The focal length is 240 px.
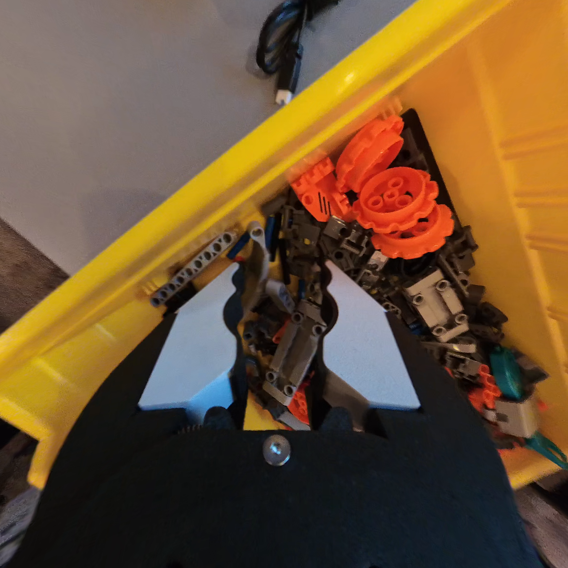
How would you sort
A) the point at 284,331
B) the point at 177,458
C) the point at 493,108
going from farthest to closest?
1. the point at 284,331
2. the point at 493,108
3. the point at 177,458

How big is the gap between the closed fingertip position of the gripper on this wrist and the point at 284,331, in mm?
48

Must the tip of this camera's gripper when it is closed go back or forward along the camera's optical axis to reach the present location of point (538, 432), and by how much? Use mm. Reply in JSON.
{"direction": "forward", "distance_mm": 24}

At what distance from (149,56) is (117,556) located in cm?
18.5

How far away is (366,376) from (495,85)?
11.5 centimetres

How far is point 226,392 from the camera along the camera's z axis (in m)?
0.071

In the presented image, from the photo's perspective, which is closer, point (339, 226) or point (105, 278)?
point (105, 278)

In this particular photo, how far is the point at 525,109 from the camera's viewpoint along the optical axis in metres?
0.084

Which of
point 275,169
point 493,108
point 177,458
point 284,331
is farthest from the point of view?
point 284,331

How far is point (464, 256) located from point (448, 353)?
6.8 cm

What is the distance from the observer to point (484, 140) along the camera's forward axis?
0.103 metres

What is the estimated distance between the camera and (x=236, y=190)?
0.062m

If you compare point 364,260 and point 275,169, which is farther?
point 364,260

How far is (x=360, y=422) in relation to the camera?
66 mm

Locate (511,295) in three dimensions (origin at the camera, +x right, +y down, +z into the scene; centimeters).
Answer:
(13.7, 0.7, 14.4)

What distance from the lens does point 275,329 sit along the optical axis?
16.5 cm

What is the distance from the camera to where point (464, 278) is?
151 mm

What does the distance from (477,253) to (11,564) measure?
0.207 m

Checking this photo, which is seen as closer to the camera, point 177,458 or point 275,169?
point 177,458

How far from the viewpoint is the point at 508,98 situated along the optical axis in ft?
0.284

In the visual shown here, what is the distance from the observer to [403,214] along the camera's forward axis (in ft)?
0.379

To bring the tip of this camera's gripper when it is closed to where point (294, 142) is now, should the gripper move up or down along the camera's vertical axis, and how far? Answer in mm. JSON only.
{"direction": "up", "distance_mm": 19}

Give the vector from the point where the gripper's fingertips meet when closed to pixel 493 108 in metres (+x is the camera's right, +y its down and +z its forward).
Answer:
(0.082, -0.054, -0.060)

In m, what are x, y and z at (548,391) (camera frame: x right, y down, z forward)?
(0.187, 0.076, 0.169)

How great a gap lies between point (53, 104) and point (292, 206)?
136 mm

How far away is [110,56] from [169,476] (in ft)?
0.594

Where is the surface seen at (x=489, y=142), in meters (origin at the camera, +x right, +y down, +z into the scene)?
(0.087, -0.060, 0.101)
